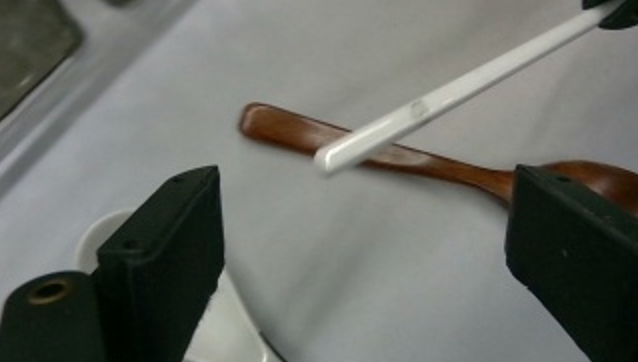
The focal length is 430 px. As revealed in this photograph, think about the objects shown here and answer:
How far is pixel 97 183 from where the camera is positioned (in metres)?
0.177

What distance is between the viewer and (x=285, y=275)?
0.554 feet

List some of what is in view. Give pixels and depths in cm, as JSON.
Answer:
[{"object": "white ceramic soup spoon", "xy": [209, 333], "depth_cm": 15.6}]

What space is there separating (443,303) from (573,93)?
0.371 feet

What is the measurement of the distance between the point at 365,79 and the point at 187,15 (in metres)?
0.088

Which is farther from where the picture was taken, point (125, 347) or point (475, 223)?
point (475, 223)

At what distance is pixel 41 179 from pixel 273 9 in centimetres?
12.3

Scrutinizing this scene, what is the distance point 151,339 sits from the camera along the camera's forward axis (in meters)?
0.068

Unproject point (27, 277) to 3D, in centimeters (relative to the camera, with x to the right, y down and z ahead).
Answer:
(-11.0, 3.6, 16.7)

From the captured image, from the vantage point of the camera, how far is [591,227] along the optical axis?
7.3 cm

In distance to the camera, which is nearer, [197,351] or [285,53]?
[197,351]

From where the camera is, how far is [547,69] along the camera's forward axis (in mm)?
195

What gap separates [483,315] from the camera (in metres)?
0.166

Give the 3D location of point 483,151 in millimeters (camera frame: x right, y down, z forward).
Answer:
(71, -13, 184)

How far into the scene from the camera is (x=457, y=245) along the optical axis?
173 mm

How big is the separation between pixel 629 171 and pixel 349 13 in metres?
0.136

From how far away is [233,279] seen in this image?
16.8 centimetres
